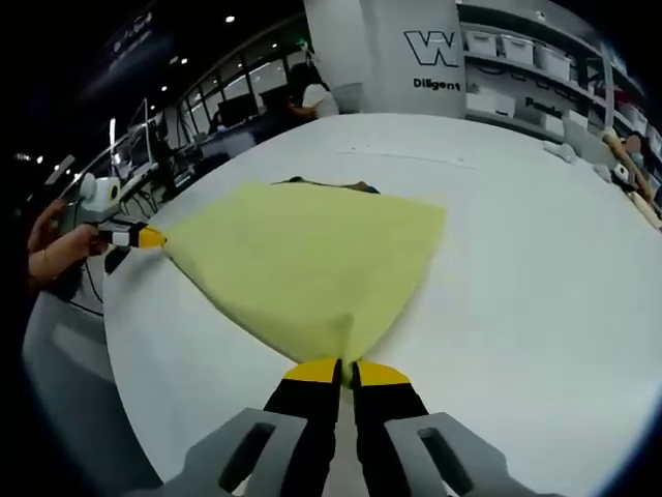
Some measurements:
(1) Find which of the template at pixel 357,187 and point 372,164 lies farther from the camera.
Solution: point 372,164
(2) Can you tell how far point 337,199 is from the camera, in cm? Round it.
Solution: 26 centimeters
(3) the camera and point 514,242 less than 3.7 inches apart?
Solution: no
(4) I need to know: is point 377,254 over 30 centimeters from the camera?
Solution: no
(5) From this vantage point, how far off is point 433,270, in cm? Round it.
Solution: 17 centimeters
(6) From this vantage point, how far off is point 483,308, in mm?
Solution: 140 millimeters
